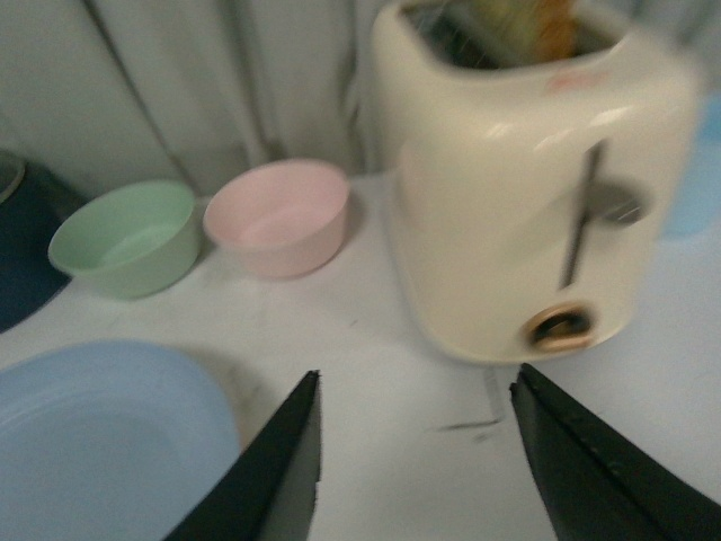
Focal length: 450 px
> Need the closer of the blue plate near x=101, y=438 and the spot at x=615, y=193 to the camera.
spot at x=615, y=193
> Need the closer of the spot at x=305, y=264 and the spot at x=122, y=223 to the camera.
spot at x=305, y=264
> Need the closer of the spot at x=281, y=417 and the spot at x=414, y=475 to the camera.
spot at x=281, y=417
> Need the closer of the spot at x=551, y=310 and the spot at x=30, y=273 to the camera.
spot at x=551, y=310
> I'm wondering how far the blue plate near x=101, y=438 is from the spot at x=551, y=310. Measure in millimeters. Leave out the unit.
274
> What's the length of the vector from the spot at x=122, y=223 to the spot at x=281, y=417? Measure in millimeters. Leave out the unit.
401
